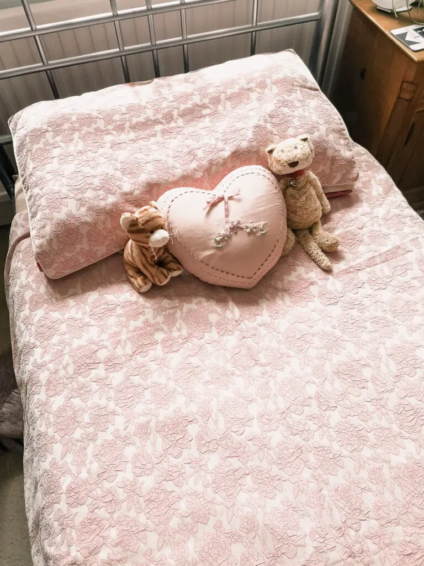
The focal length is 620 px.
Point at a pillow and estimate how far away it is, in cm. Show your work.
Location: (162, 147)
Edges: (26, 192), (323, 96)
Size in pixels = √((323 − 26)² + (192 − 96)²) = 312 px
True size ≈ 73.0 cm
Depth = focal length × true size / size in pixels = 620 × 73.0 / 312 = 145.1 cm
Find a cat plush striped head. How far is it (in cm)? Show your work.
Location: (146, 226)
Edges: (124, 212), (168, 240)
Size in pixels = √((168 − 124)² + (240 − 212)²) = 52 px
True size ≈ 11.1 cm
Depth = focal length × true size / size in pixels = 620 × 11.1 / 52 = 132.3 cm
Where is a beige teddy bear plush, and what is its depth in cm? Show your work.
Location: (302, 198)
Edges: (286, 140), (323, 268)
Size in pixels = √((323 − 286)² + (268 − 140)²) = 133 px
True size ≈ 31.5 cm
Depth = focal length × true size / size in pixels = 620 × 31.5 / 133 = 146.8 cm
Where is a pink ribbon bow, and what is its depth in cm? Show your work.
Location: (226, 199)
Edges: (222, 190), (227, 233)
Size in pixels = √((227 − 222)² + (233 − 190)²) = 43 px
True size ≈ 9.5 cm
Depth = focal length × true size / size in pixels = 620 × 9.5 / 43 = 137.0 cm
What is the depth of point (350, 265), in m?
1.452
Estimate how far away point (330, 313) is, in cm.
138.0
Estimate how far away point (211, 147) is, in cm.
144.5
